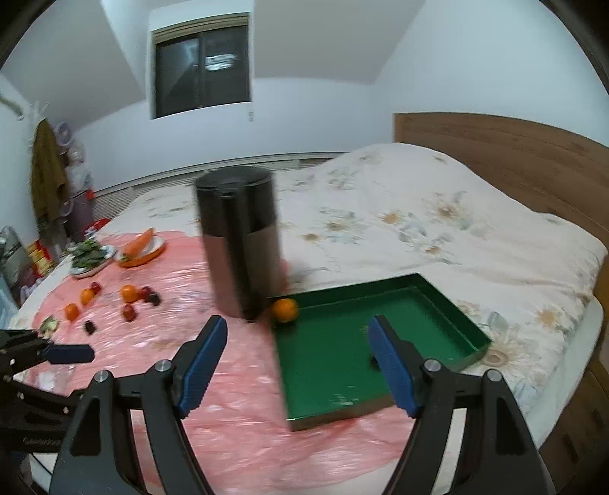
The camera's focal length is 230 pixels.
As for the point at x=379, y=139 and the point at x=434, y=127, the farther away is the point at x=379, y=139.
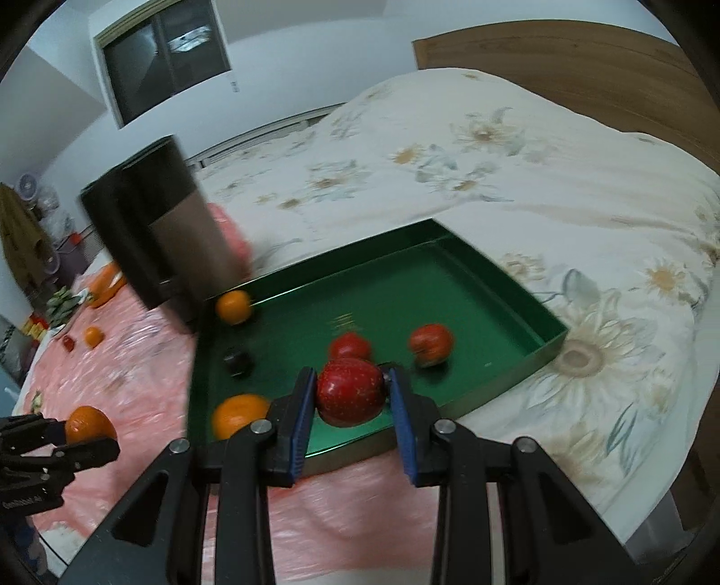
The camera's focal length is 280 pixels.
As for the point at x=464, y=85 and the point at x=403, y=289, the farther away is the point at x=464, y=85.
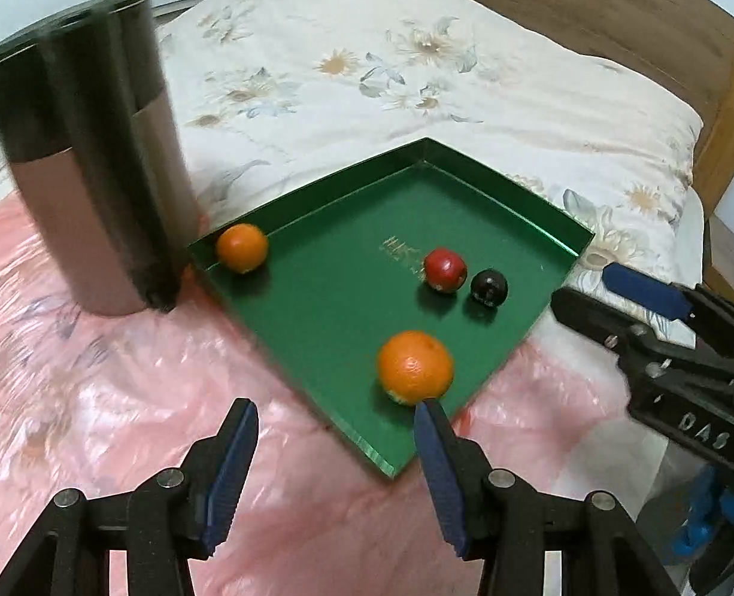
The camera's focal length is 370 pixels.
As for the point at x=318, y=434 and the point at x=310, y=347, the farther away is the point at x=310, y=347.
